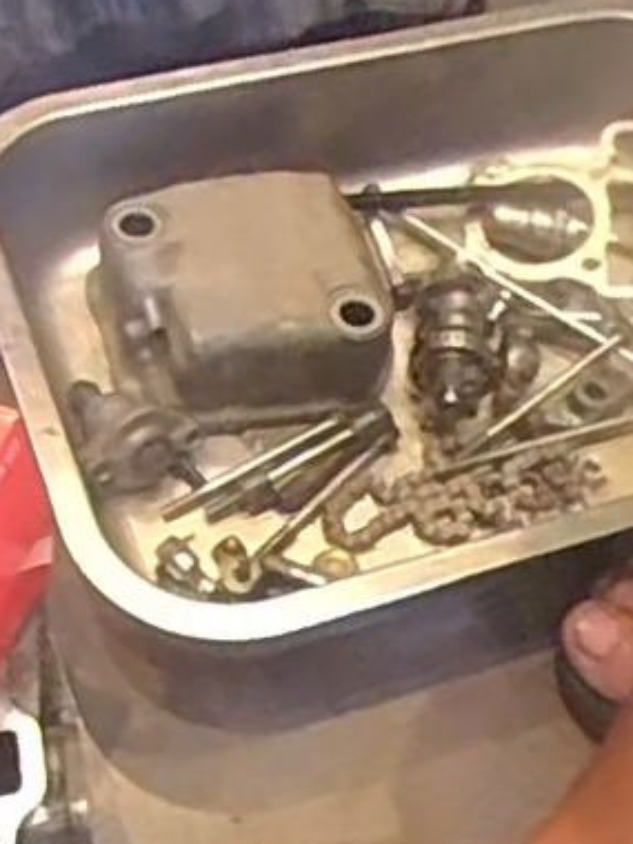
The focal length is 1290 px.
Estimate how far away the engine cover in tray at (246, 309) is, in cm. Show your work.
Endpoints: (100, 294), (391, 294)
Physical size ≈ 12.0 cm
Apparent size = 391 - 100 = 291 px
Distance = focal length * physical size / apparent size = 1290 * 12.0 / 291 = 53.2 cm
